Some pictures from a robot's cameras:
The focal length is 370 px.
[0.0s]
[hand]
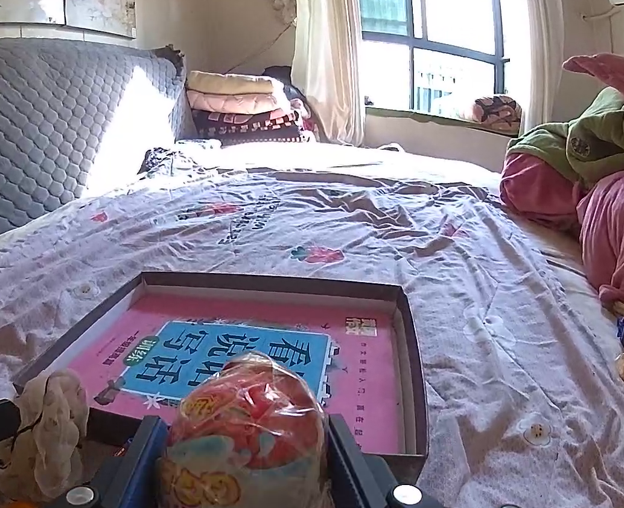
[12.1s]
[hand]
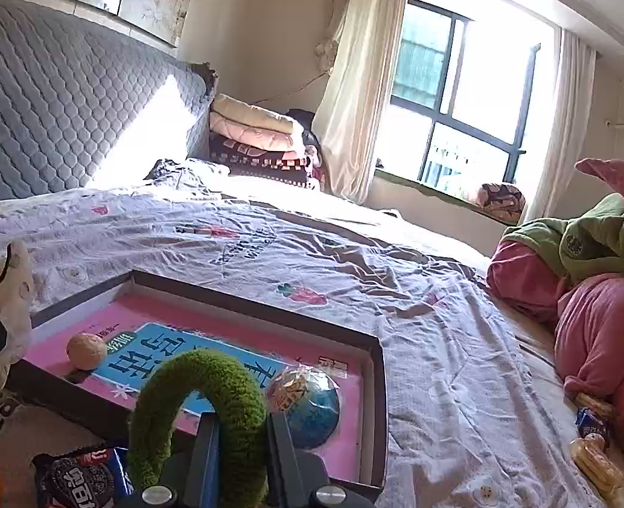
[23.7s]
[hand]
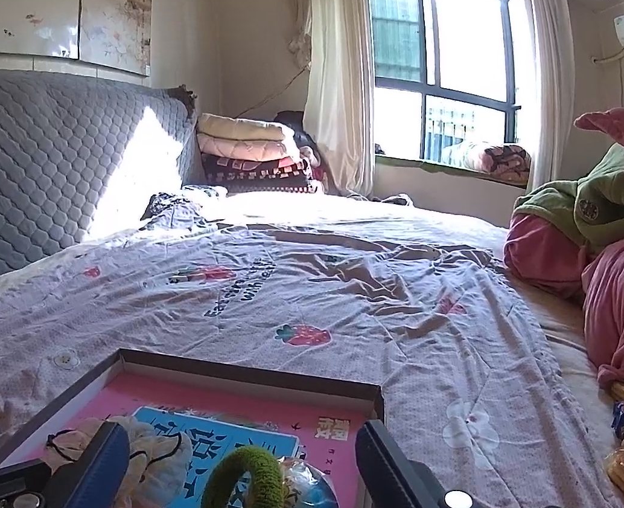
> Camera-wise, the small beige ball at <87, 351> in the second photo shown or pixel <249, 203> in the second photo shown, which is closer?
That's the small beige ball at <87, 351> in the second photo shown.
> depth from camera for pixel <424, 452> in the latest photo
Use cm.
Close to 29.1 centimetres.
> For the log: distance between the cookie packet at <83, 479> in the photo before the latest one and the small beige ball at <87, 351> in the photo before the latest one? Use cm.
Somewhere around 12.6 centimetres.
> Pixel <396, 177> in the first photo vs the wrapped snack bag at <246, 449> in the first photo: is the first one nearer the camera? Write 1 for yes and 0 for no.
0
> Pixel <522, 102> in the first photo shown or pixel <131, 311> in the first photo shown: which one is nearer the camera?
Pixel <131, 311> in the first photo shown is closer to the camera.
